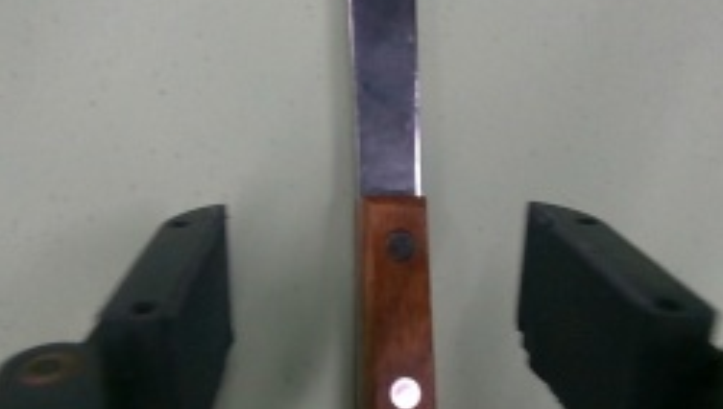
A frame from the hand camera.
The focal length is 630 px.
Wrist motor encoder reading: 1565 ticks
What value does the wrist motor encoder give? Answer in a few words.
1565 ticks

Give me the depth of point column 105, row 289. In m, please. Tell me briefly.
Somewhere near 0.118 metres.

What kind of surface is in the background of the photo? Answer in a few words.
A plain, pale grey-green surface

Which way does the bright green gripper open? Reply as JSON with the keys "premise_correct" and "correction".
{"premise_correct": false, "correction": "The gripper's fingers are black, not bright green."}

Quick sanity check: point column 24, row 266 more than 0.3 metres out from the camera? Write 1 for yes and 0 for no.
0

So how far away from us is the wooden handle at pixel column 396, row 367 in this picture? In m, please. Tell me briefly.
About 0.100 metres.

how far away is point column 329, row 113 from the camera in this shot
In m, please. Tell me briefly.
Roughly 0.133 metres.

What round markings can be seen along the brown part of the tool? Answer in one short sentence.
It has two round rivet-like spots, one dark and one shiny and bright.

